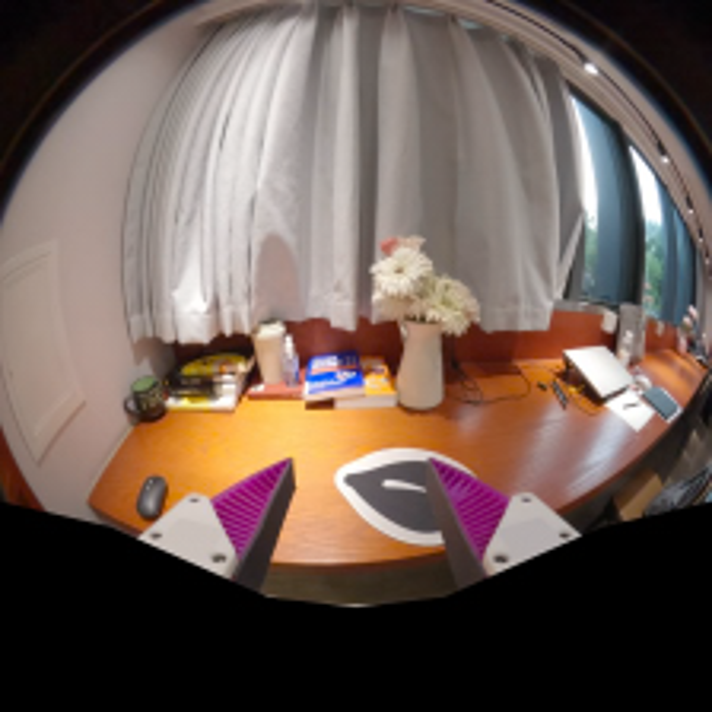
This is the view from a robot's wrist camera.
Q: The wooden counter at 478,446 closer than 0.4 m to the lens? It may not be in the frame, in which case answer "not visible".
A: no
